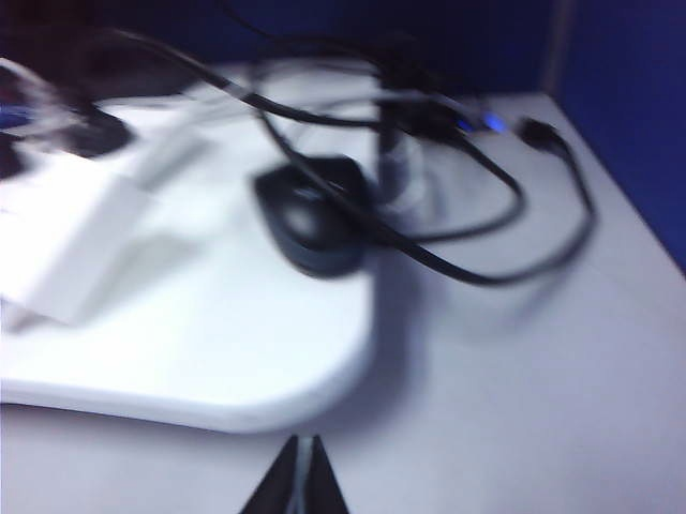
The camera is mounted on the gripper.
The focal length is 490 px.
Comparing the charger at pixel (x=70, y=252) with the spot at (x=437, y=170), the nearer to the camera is the charger at pixel (x=70, y=252).
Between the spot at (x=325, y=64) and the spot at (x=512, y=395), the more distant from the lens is the spot at (x=325, y=64).
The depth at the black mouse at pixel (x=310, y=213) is 23 cm.
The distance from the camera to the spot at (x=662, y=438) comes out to 22 cm.
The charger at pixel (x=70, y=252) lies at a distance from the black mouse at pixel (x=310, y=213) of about 10 cm.
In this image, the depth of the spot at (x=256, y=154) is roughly 35 cm.
